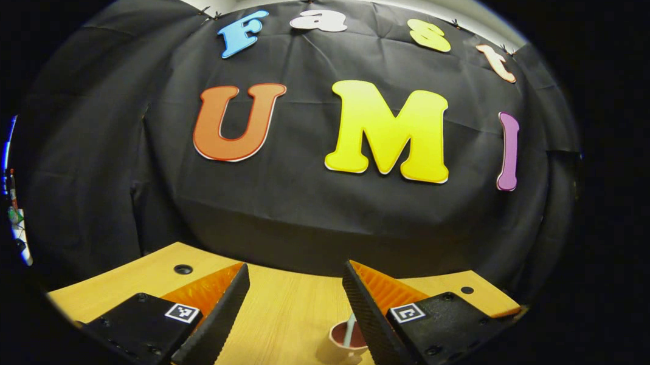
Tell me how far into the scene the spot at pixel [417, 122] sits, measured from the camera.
18.0 inches

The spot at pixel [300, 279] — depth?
16.6 inches

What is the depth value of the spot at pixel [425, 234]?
17.8 inches

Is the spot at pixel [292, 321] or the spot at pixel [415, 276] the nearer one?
the spot at pixel [292, 321]

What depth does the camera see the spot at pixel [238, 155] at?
18.2 inches

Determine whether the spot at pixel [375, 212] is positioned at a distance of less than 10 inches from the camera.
no

